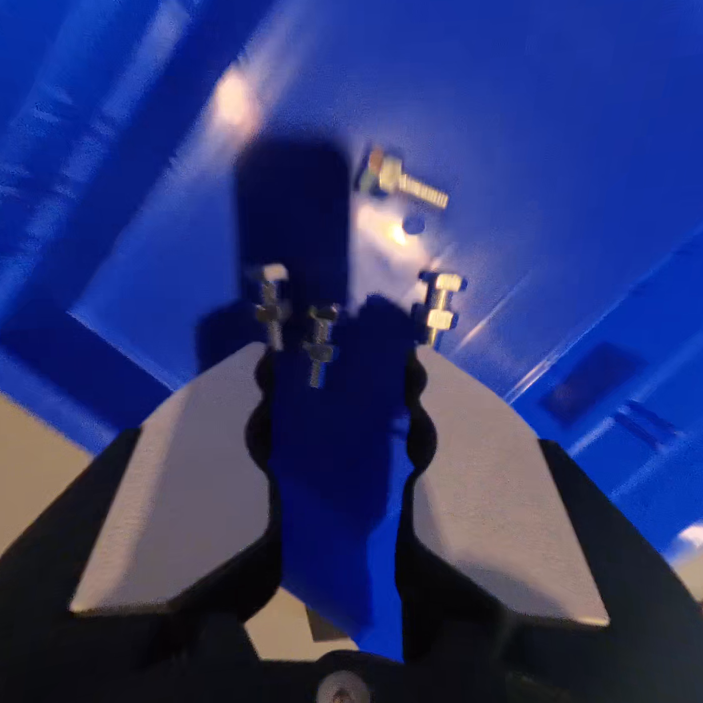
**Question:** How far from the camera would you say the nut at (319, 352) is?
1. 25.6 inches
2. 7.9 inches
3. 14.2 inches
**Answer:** 2. 7.9 inches

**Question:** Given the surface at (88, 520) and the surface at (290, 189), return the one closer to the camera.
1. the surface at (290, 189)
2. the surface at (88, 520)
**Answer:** 2. the surface at (88, 520)

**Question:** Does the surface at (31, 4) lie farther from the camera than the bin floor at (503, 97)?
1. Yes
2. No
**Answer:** 2. No

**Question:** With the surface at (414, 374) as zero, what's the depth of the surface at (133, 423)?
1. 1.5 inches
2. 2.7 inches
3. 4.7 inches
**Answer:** 2. 2.7 inches

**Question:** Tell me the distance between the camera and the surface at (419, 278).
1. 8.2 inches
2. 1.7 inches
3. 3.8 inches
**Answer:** 1. 8.2 inches

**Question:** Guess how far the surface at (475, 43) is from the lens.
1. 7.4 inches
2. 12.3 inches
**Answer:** 1. 7.4 inches

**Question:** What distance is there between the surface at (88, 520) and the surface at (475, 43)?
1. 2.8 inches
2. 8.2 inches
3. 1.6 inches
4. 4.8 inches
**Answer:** 2. 8.2 inches

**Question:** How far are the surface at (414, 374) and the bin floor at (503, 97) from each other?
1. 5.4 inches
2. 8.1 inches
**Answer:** 1. 5.4 inches

